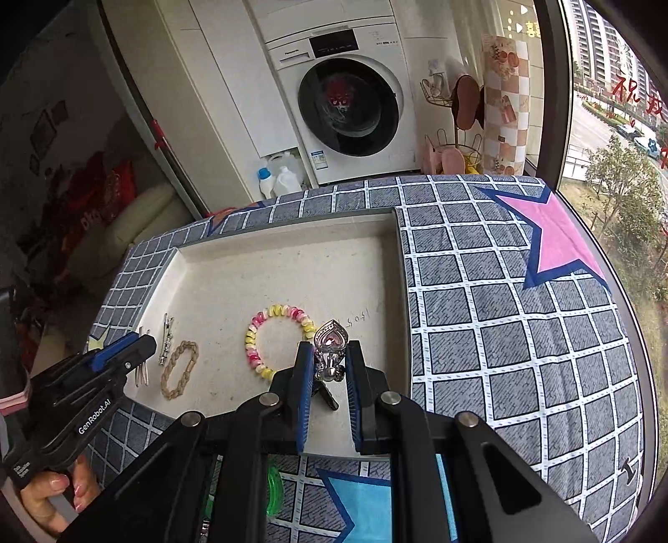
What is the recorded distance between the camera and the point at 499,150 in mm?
652

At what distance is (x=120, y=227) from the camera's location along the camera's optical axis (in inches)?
32.33

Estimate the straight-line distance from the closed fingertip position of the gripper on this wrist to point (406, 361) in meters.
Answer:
0.057

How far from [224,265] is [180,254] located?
81 mm

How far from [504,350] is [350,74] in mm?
1074

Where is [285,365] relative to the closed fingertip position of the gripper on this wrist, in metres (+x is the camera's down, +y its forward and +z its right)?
(0.027, 0.066, -0.034)

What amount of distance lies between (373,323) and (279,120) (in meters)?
1.281

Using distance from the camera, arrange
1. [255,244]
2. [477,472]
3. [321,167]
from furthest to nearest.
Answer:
1. [321,167]
2. [255,244]
3. [477,472]

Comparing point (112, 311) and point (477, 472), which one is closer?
point (477, 472)

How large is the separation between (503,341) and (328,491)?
0.545 feet

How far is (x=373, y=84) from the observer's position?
76.1 centimetres

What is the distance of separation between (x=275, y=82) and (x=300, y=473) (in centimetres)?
136.4

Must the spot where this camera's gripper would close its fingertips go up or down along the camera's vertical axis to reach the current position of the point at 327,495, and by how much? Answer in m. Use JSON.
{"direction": "down", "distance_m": 0.104}

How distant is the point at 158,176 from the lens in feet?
3.546

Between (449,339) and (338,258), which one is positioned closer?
(449,339)

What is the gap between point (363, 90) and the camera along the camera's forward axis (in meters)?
0.809

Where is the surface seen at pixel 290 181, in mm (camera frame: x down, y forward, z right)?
(-543, 1259, -190)

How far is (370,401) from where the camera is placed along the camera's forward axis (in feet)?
0.244

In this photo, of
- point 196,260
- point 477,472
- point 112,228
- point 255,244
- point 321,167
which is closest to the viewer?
point 477,472

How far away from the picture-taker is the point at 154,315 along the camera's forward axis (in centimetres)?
26.5

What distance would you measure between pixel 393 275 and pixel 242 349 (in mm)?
150

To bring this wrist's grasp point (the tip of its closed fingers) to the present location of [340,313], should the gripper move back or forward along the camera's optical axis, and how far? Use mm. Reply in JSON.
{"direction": "forward", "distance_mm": 83}

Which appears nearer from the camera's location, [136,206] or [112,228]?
[112,228]

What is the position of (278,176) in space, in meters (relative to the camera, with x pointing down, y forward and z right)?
(-0.559, 1.220, -0.248)

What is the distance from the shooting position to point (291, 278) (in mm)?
253

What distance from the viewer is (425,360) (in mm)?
172

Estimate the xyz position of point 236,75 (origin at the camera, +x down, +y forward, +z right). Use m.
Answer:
(-1.018, 0.878, -0.442)
